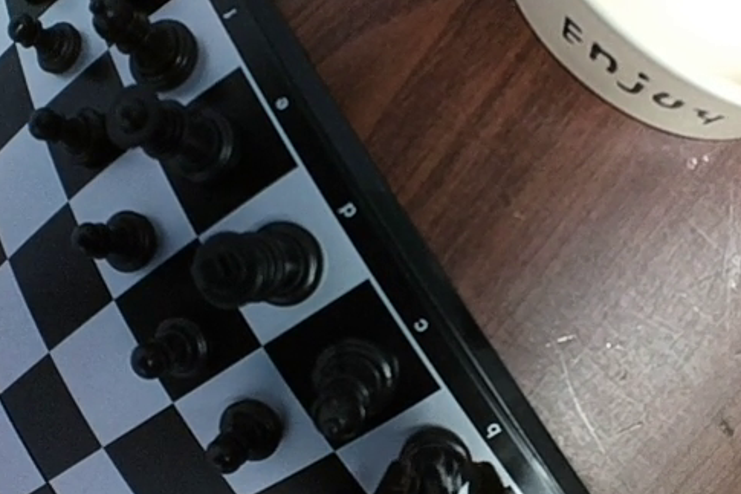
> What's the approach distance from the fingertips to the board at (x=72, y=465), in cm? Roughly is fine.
1 cm.
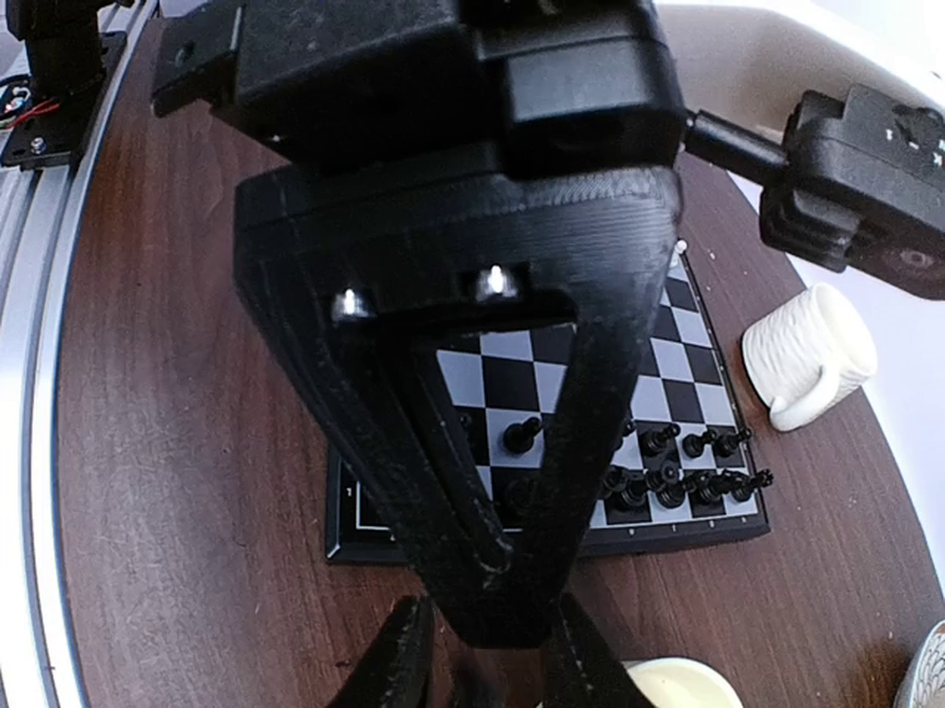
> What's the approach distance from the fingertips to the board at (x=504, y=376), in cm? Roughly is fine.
18 cm.
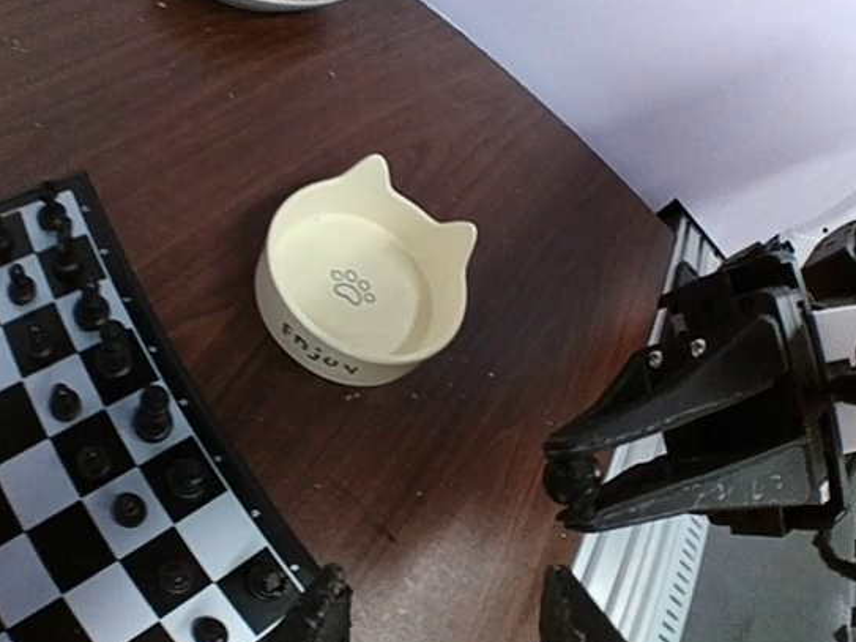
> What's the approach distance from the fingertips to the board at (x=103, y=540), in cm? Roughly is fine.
6 cm.
